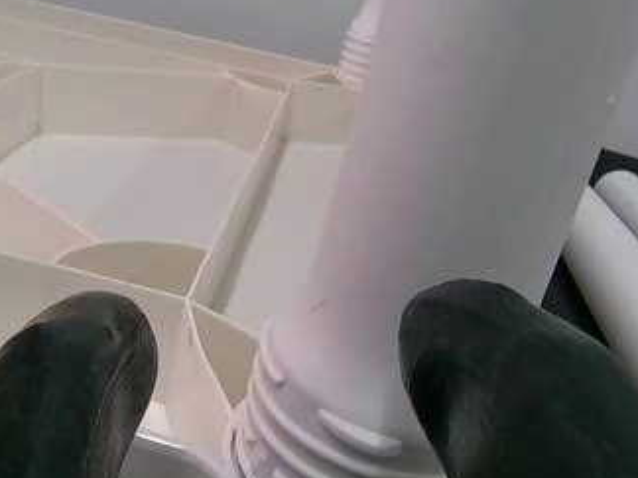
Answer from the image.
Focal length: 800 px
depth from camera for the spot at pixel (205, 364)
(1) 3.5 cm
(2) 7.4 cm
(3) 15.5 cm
3
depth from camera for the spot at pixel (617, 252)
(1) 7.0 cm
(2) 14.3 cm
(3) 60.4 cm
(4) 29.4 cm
4
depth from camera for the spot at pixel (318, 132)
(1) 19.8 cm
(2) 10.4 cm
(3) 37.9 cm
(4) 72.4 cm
3
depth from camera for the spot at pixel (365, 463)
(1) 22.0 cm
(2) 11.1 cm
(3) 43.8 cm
2
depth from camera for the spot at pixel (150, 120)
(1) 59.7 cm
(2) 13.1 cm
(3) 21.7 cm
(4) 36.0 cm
4
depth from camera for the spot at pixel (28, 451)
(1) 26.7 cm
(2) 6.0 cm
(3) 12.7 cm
2
